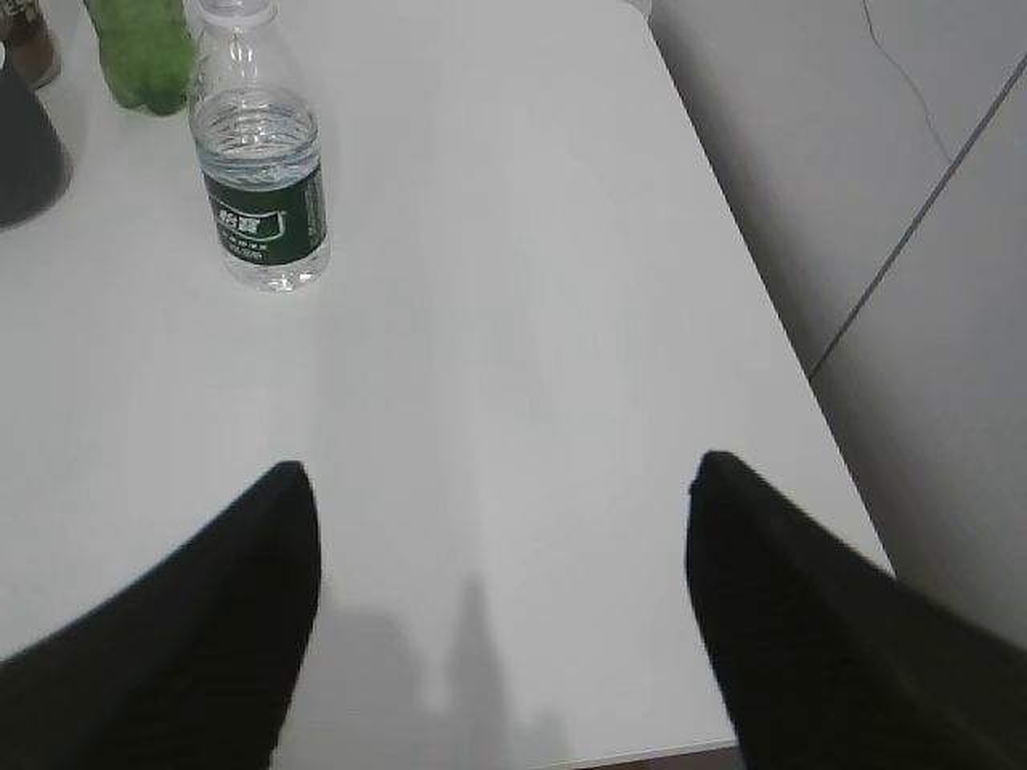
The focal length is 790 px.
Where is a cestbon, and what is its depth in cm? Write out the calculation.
Location: (260, 169)
Endpoints: (195, 154), (318, 130)
Apparent size = √((318 − 195)² + (154 − 130)²) = 125 px
True size ≈ 6.0 cm
Distance from the camera = focal length × true size / apparent size = 790 × 6.0 / 125 = 37.9 cm
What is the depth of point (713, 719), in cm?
33.0
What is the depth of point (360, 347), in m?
0.43
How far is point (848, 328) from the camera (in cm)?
47.3
